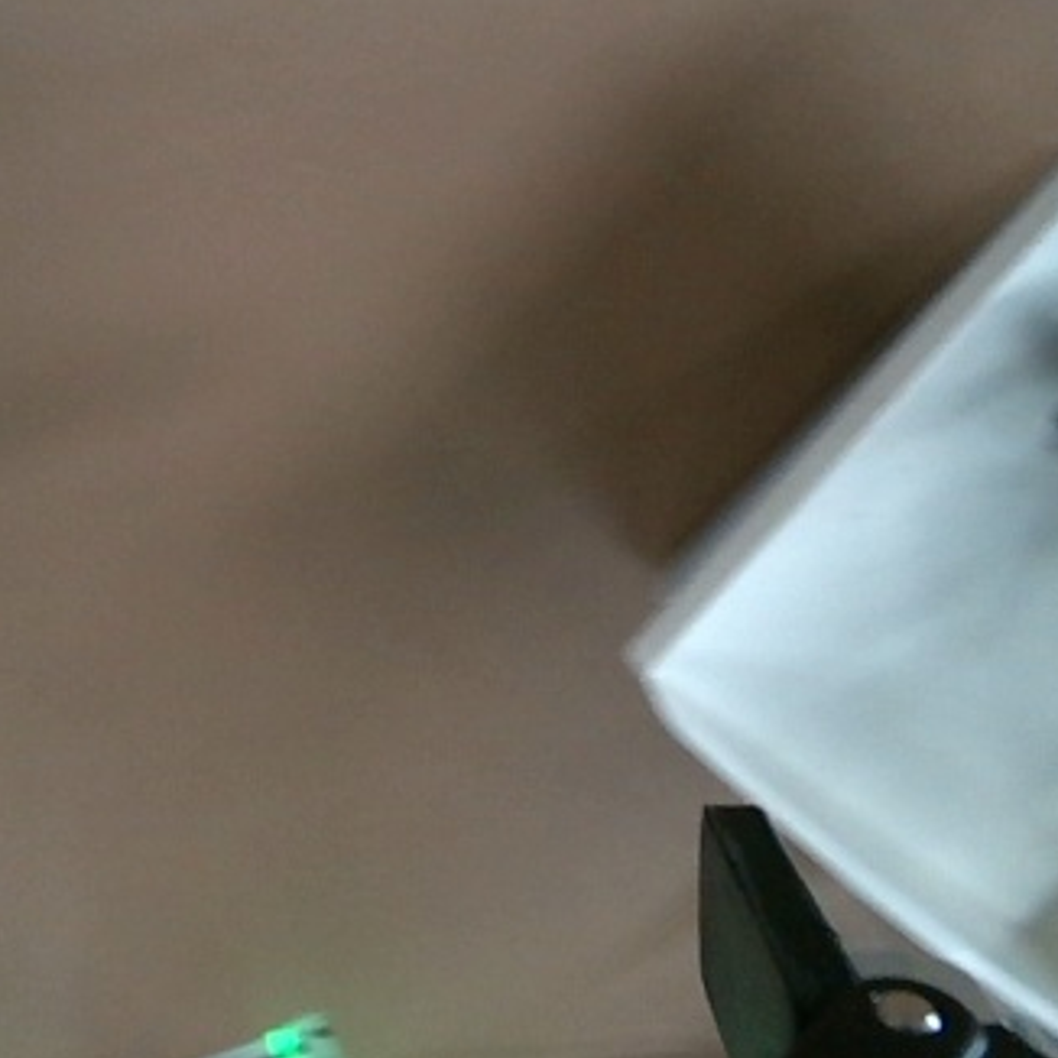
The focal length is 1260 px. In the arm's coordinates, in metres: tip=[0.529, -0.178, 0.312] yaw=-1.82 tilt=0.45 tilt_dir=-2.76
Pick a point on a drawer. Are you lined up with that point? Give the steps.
Drawer: at (1053, 640)
Going straight down, the gripper lands at: (133, 172)
Gap right in the image: about 0.282 m
Gap up in the image: about -0.151 m
Image right, in the arm's axes = (cos(yaw), sin(yaw)) = (cos(-1.82), sin(-1.82)) = (-0.247, -0.969)
Image up, in the arm's axes = (-sin(yaw), cos(yaw)) = (0.969, -0.247)
Move = gap right * image right + gap up * image up = 0.282 * (-0.247, -0.969) + (-0.151) * (0.969, -0.247) = (-0.216, -0.236) m
Target = tip + move = (0.529, -0.178) + (-0.216, -0.236) = (0.313, -0.414) m
Distance to move = sqrt((-0.216)^2 + (-0.236)^2) = 0.320 m
Lined up (within 0.02 m)? 0.320 >= 0.02, so no
